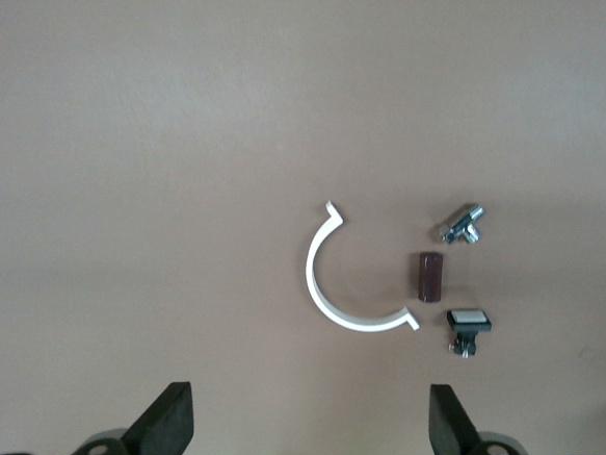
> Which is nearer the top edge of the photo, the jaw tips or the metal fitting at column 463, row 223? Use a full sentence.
The metal fitting at column 463, row 223 is closer to the top edge than the jaw tips.
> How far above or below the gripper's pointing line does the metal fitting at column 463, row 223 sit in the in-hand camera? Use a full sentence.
The up/down offset of the metal fitting at column 463, row 223 from the tool axis, in the gripper frame, is 7.1 cm up.
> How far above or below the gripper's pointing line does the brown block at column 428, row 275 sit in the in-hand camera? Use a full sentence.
The up/down offset of the brown block at column 428, row 275 from the tool axis, in the gripper frame, is 0.5 cm up.
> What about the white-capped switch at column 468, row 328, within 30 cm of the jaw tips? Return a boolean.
false
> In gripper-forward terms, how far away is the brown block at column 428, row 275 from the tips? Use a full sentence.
Only counting the approach direction, the brown block at column 428, row 275 is forward of the fingertip plane by 34.8 cm.
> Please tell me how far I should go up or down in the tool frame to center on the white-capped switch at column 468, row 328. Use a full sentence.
The gripper's vertical error to the white-capped switch at column 468, row 328, expressed in its own frame, is 6.4 cm down.
